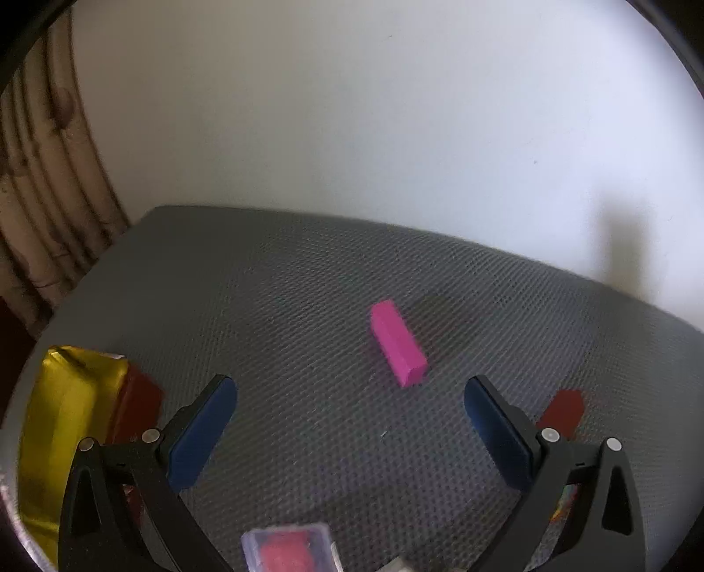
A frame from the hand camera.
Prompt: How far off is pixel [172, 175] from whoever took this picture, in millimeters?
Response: 378

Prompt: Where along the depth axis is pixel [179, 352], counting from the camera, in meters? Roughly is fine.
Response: 0.21

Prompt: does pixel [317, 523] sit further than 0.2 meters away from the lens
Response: No

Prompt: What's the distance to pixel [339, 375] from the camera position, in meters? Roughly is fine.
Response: 0.19

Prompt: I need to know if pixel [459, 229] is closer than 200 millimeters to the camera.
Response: No

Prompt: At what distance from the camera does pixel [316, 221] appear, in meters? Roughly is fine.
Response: 0.31

